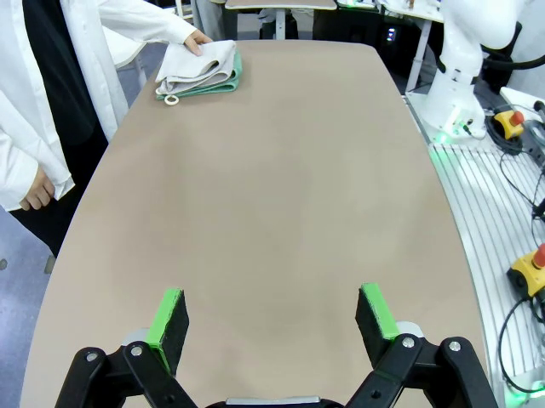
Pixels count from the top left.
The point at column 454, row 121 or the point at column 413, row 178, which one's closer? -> the point at column 413, row 178
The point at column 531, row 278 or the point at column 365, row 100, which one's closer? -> the point at column 531, row 278
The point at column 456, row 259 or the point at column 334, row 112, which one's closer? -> the point at column 456, row 259
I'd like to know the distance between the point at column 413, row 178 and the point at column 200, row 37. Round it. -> 0.56 m
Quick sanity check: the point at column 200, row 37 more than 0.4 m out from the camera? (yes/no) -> yes
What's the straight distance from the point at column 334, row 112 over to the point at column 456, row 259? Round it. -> 0.35 m
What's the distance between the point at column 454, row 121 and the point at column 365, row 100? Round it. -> 0.31 m
